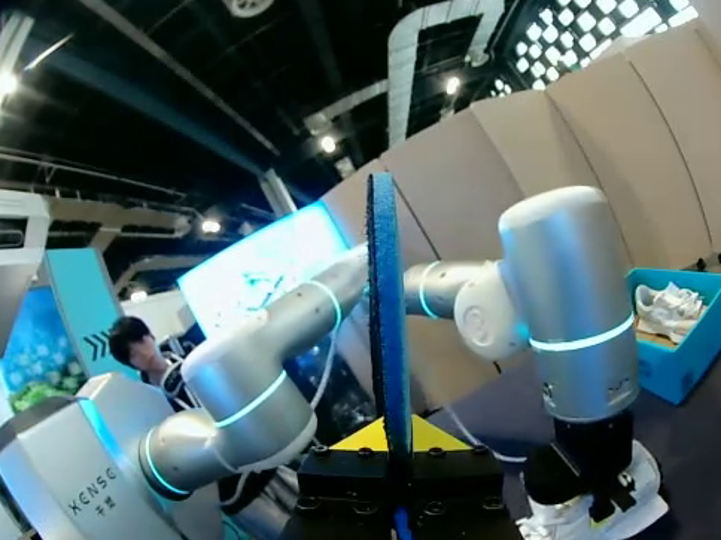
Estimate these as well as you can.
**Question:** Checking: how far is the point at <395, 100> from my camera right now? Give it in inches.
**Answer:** Its depth is about 207 inches.

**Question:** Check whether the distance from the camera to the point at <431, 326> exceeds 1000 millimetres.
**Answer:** Yes

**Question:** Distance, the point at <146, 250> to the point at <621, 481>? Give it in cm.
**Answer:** It's about 675 centimetres.

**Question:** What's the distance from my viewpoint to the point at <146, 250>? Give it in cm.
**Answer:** 516 centimetres.

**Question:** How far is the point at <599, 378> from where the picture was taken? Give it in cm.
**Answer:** The depth is 17 centimetres.

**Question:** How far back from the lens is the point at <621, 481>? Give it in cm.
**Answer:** It's roughly 16 centimetres from the lens.

